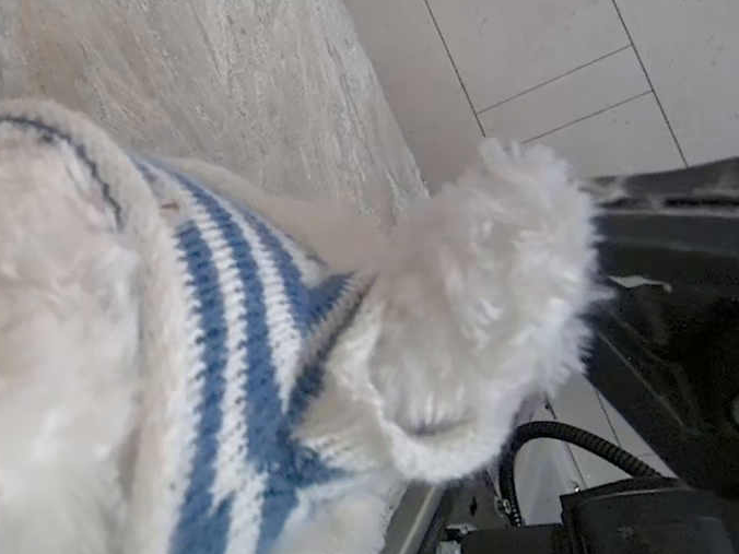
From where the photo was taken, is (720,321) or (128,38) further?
(128,38)

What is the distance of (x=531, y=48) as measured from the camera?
2.276 ft

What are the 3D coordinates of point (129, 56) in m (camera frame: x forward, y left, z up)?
(0.349, 0.118, 0.103)

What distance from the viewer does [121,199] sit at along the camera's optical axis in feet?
0.344

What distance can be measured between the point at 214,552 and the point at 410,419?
0.051 m

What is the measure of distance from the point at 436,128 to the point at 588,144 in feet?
0.392

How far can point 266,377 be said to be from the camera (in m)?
0.115

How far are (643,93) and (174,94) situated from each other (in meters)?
0.437

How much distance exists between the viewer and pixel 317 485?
12.6 centimetres

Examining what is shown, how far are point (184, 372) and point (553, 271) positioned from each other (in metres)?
0.078

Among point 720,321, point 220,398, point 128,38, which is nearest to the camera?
point 220,398

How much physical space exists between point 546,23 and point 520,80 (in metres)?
0.047

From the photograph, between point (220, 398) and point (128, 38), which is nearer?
point (220, 398)

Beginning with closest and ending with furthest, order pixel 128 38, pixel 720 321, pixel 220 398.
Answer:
pixel 220 398 < pixel 720 321 < pixel 128 38

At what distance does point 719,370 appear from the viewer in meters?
0.195

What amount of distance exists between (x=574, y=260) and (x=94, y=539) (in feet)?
0.342

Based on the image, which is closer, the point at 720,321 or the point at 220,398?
the point at 220,398

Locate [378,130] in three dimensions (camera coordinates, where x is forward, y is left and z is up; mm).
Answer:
(626, -2, 110)

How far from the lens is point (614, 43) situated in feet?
2.231

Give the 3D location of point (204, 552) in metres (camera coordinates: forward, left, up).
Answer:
(0.098, 0.022, -0.034)

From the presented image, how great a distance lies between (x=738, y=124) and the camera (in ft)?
2.228

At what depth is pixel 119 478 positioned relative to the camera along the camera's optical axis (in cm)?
8.5

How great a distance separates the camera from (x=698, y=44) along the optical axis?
66.8 cm
